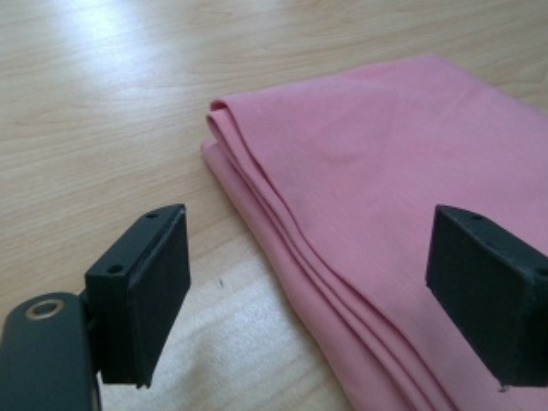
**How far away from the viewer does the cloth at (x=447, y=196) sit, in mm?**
Its depth is about 143 mm.

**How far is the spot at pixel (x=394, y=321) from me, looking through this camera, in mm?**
Maybe 109 mm.

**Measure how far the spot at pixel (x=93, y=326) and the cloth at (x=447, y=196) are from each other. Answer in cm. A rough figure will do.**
They're about 13 cm apart.

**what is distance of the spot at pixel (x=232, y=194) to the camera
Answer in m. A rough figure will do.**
About 0.16 m from the camera.

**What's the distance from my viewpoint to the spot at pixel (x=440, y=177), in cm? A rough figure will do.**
15 cm.

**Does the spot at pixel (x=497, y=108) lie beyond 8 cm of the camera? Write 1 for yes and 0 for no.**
1

